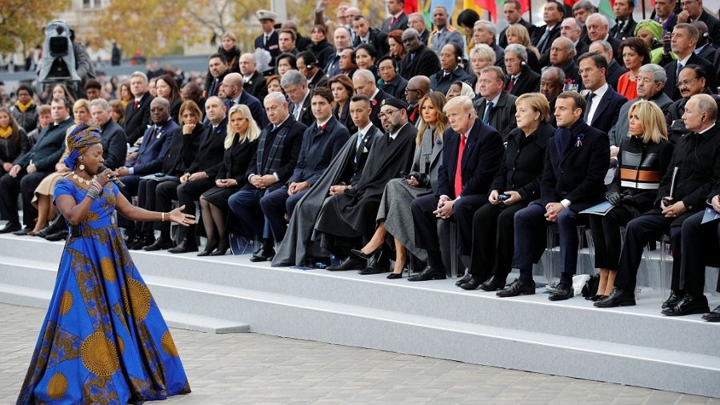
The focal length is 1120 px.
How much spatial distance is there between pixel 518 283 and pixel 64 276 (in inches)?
142

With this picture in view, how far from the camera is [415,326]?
8945 millimetres

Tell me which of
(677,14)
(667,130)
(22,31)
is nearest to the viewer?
(667,130)

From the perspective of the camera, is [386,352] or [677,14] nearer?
[386,352]

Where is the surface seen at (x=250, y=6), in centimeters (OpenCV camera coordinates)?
(-543, -965, 5503)

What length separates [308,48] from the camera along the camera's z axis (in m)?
16.1

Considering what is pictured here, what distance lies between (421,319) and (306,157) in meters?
3.05

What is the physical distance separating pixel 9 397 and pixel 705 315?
4971 mm

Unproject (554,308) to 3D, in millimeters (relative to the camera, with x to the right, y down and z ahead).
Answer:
(1464, 800, 8414)

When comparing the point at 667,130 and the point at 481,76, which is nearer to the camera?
the point at 667,130

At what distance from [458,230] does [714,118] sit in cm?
243

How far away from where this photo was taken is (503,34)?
14.4m

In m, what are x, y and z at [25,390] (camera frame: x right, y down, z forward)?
(-2.28, 1.28, 7.60)

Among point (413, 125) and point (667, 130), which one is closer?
point (667, 130)

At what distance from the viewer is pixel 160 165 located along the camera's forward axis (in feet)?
44.2

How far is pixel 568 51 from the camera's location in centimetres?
1148

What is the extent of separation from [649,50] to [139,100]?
719 centimetres

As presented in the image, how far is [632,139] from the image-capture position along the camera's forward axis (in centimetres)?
885

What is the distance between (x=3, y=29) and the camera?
44.5 m

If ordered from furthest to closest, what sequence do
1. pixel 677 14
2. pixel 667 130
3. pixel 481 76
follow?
pixel 677 14, pixel 481 76, pixel 667 130

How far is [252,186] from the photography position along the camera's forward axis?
39.5ft

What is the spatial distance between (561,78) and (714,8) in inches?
164

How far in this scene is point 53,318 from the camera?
7531 mm
